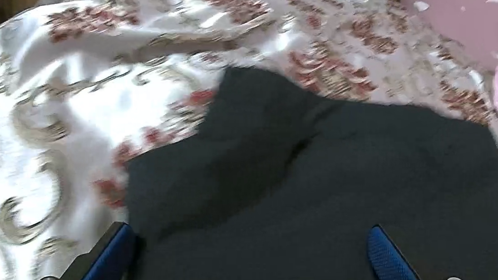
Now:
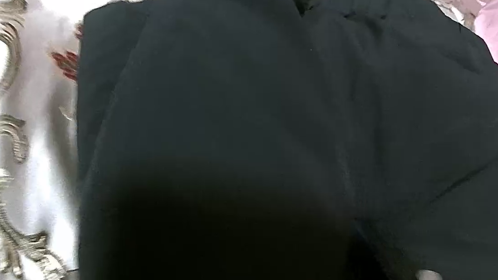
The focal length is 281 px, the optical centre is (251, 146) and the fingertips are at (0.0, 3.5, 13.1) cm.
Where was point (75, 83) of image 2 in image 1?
[120, 213]
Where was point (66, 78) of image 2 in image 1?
[112, 208]
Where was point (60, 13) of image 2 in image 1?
[98, 136]
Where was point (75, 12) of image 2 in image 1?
[112, 138]
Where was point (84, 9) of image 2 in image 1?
[119, 136]
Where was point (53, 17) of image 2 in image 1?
[92, 141]
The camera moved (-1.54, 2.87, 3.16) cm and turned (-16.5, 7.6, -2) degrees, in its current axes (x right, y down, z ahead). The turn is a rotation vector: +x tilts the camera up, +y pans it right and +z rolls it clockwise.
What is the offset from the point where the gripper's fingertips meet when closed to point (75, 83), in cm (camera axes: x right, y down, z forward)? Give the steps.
Same point in image 1: (120, 213)
Lens distortion: too large to triangulate
Estimated depth ≈ 14.3 cm
Right of the camera ≈ -10.7 cm
Down from the camera ≈ -3.8 cm
From the fingertips = (right, down, depth) - fingertips = (-10.7, -3.8, 14.3) - (0.0, 3.5, 13.1) = (-10.7, -7.3, 1.2) cm
Would the fingertips close on that exact spot? no
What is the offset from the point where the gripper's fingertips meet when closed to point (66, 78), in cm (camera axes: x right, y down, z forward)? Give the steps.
Same point in image 1: (112, 208)
Lens distortion: too large to triangulate
Estimated depth ≈ 13.9 cm
Right of the camera ≈ -11.2 cm
Down from the camera ≈ -4.1 cm
From the fingertips = (right, down, depth) - fingertips = (-11.2, -4.1, 13.9) - (0.0, 3.5, 13.1) = (-11.2, -7.6, 0.8) cm
Would the fingertips close on that exact spot? no
